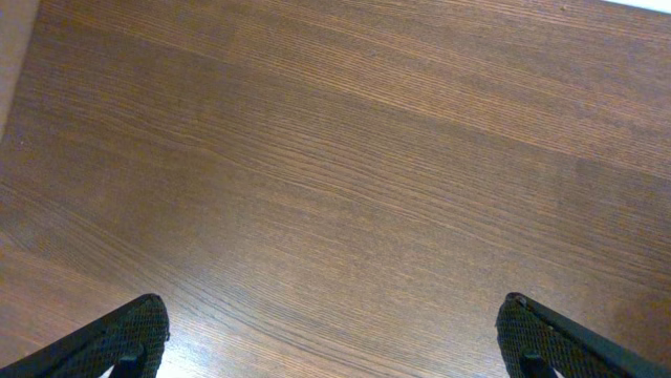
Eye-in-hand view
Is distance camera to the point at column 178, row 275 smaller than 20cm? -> No
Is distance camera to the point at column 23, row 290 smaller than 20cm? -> No
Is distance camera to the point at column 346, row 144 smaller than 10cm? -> No
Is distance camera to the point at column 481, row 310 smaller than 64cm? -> Yes
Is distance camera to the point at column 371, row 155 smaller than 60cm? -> Yes
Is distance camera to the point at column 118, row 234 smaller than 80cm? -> Yes
